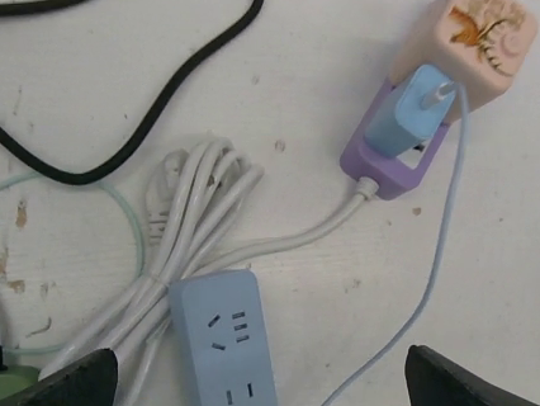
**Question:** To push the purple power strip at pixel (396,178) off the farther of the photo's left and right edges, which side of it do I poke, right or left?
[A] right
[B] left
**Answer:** A

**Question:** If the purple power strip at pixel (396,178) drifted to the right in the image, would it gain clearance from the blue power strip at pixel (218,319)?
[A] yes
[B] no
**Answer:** A

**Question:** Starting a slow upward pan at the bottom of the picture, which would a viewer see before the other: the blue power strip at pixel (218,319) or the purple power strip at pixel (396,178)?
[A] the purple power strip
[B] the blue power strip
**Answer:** B

